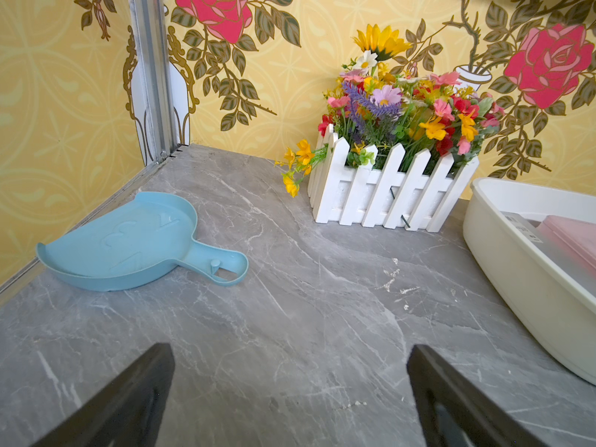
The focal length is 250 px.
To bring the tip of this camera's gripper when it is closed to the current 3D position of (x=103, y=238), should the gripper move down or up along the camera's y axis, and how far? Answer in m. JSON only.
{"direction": "up", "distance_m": 0.032}

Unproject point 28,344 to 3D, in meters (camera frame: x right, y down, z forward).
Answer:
(-0.204, 0.086, 0.181)

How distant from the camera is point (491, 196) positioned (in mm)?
403

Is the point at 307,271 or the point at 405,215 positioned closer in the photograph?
the point at 307,271

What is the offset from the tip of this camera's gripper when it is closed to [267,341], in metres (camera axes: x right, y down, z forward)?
(-0.022, 0.049, 0.124)

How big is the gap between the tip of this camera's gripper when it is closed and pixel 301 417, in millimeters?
121

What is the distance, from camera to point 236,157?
0.488m

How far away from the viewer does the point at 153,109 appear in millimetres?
449

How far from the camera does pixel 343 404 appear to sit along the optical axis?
19.6 centimetres

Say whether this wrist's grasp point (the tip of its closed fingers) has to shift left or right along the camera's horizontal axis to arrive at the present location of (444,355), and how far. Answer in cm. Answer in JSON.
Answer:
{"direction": "right", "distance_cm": 14.0}

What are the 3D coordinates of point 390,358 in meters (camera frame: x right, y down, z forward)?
(0.082, 0.113, 0.231)

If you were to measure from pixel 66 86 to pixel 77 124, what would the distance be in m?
0.043

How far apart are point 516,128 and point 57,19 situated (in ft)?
2.325

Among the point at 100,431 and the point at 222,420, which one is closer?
the point at 100,431

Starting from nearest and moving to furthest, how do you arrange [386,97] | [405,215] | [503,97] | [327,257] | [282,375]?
[282,375] → [386,97] → [327,257] → [405,215] → [503,97]

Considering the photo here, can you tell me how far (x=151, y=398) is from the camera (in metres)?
0.085

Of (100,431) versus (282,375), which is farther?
(282,375)

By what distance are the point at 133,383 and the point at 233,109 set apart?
0.483 meters

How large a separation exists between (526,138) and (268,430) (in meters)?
0.617

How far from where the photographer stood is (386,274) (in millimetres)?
312

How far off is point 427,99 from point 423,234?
0.183 meters

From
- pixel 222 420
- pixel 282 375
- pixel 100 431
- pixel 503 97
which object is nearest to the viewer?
pixel 100 431

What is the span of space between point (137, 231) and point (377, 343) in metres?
0.282

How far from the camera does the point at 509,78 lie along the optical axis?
1.430 ft

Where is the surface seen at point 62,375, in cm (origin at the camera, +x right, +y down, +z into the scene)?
(-16.7, 10.1, 17.2)

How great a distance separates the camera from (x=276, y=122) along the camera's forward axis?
488 mm

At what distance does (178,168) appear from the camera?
0.413m
